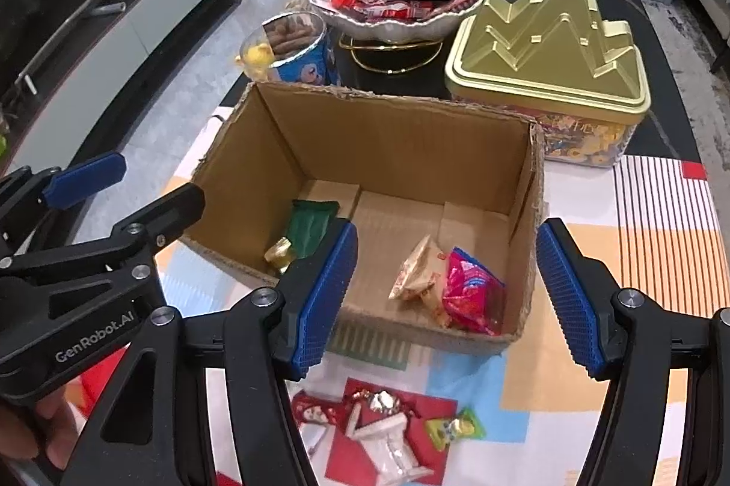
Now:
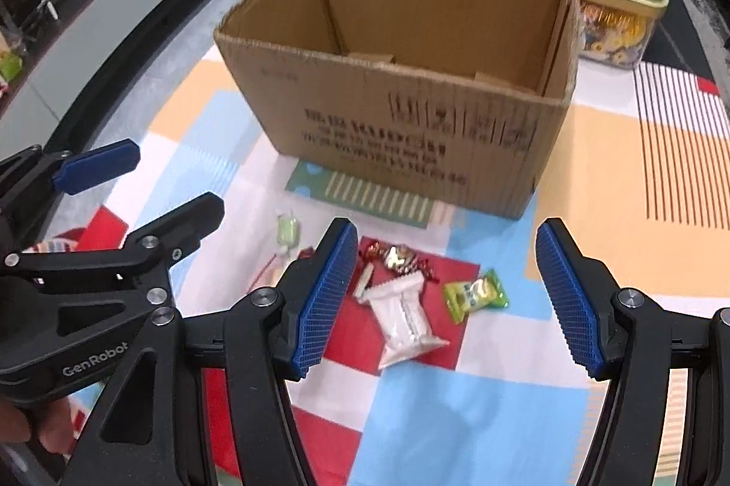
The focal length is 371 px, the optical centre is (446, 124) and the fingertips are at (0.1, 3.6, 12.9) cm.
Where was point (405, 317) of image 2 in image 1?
[392, 455]
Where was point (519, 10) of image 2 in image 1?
[483, 156]
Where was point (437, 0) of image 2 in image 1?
[395, 145]
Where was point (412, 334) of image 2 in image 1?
[400, 469]
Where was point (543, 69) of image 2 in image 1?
[514, 204]
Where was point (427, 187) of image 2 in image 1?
[404, 328]
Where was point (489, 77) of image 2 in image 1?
[459, 208]
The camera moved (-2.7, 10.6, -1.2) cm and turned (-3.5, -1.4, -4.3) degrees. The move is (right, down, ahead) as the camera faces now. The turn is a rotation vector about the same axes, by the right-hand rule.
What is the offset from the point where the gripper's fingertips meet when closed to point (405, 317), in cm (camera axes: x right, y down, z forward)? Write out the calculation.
Match in image 1: (392, 455)
Lens distortion: too large to triangulate
Depth by eye ≈ 22.0 cm
Right of the camera ≈ -2.7 cm
Down from the camera ≈ 12.7 cm
From the fingertips = (right, down, depth) - fingertips = (-2.7, 12.7, 22.0) - (0.1, 3.6, 12.9) = (-2.8, 9.1, 9.1) cm
If I closed now, would that point be between the fingertips? no
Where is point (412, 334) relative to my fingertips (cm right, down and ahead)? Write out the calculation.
Match in image 1: (400, 469)
Lens distortion: too large to triangulate
Depth by eye ≈ 21.1 cm
Right of the camera ≈ -2.2 cm
Down from the camera ≈ 13.6 cm
From the fingertips = (right, down, depth) - fingertips = (-2.2, 13.6, 21.1) - (0.1, 3.6, 12.9) = (-2.3, 10.0, 8.2) cm
If I closed now, would that point be between the fingertips? no
